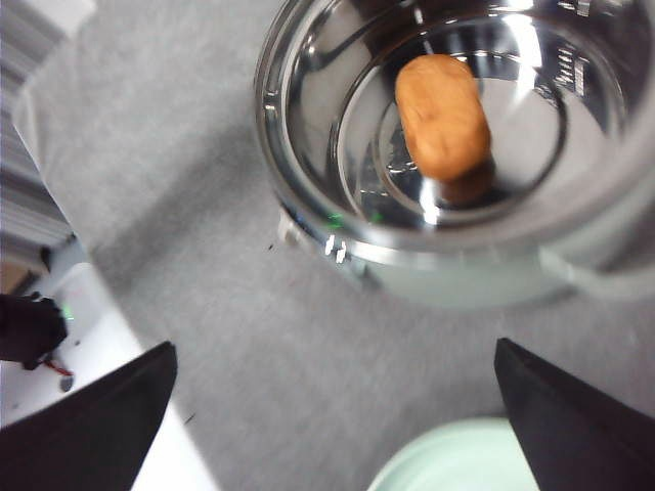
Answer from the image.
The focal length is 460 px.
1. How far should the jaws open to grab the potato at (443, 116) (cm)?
4.8 centimeters
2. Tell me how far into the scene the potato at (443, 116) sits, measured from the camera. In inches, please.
11.0 inches
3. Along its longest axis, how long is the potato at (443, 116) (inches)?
3.3 inches
